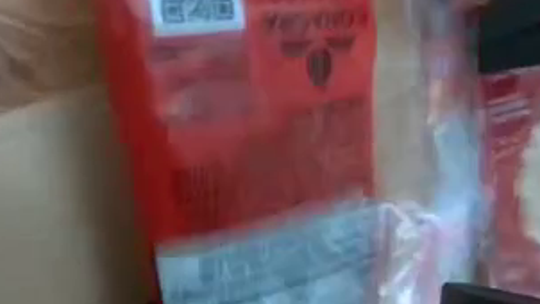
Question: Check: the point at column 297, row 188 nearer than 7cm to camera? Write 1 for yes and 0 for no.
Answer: 0

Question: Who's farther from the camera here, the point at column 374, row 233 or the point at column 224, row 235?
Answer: the point at column 374, row 233

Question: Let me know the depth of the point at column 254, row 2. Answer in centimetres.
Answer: 8.8cm

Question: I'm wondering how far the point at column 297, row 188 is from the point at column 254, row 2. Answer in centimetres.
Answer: 2.9cm

